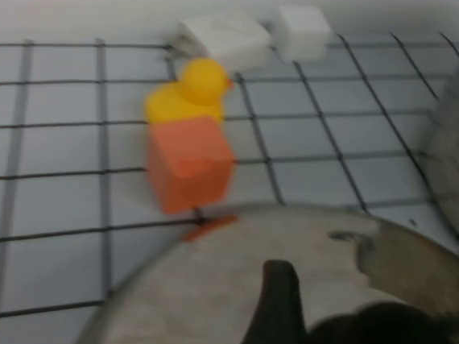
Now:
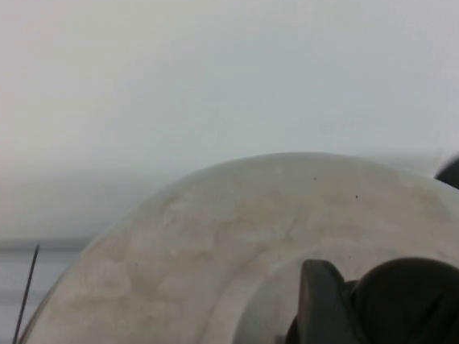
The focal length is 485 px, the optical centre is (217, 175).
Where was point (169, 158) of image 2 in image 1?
out of view
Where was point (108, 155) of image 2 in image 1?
out of view
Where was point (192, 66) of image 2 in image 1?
out of view
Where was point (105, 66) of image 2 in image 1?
out of view
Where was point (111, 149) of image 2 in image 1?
out of view
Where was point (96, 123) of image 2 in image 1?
out of view
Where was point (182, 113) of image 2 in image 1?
out of view
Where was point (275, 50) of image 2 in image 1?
out of view
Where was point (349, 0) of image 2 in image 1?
out of view
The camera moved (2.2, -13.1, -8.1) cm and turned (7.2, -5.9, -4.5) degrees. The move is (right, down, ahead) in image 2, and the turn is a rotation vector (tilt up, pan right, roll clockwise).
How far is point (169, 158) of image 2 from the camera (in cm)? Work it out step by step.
In image 1: out of view, so can't triangulate
Depth by eye ≈ 42.3 cm
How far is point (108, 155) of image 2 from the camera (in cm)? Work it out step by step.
In image 1: out of view, so can't triangulate
Depth by eye ≈ 41.4 cm
